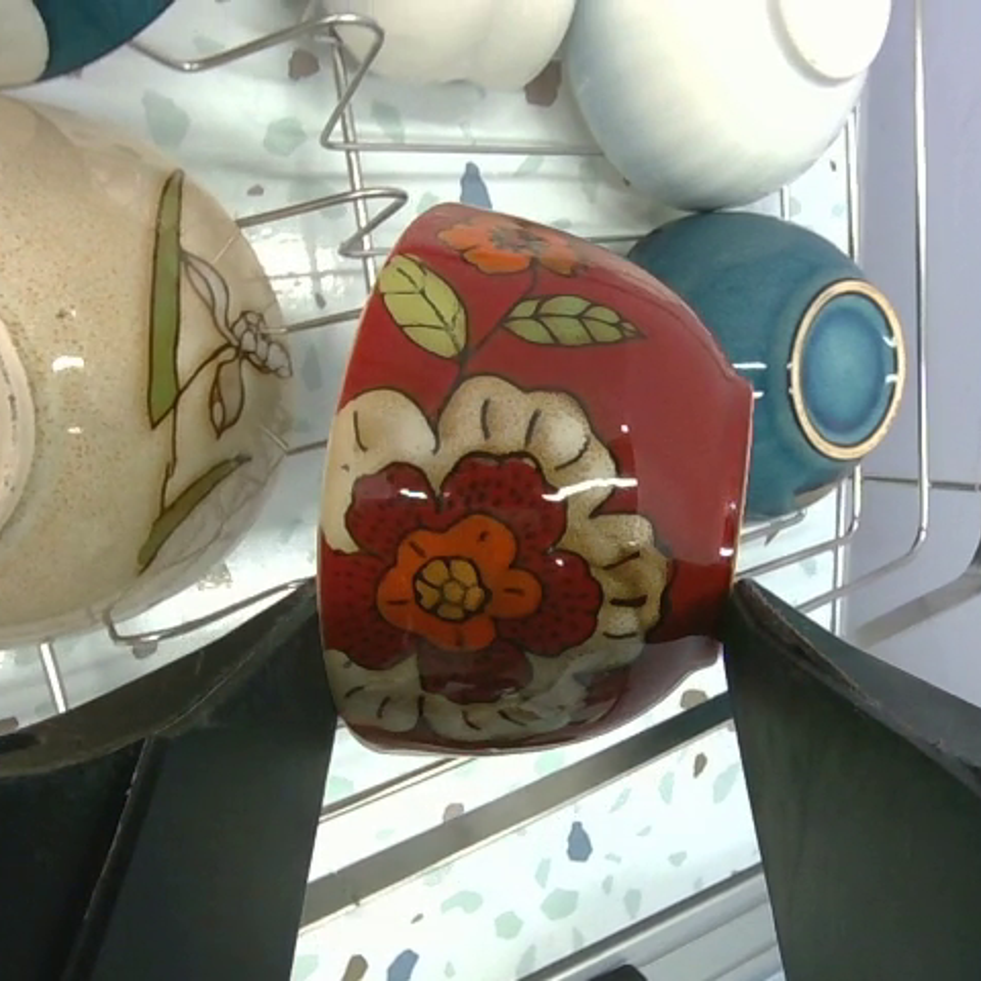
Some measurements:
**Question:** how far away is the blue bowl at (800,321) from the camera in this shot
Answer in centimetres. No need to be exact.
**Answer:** 25cm

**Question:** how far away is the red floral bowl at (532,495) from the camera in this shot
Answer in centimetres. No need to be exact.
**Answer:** 12cm

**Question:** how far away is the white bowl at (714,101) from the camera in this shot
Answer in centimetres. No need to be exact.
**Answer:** 25cm

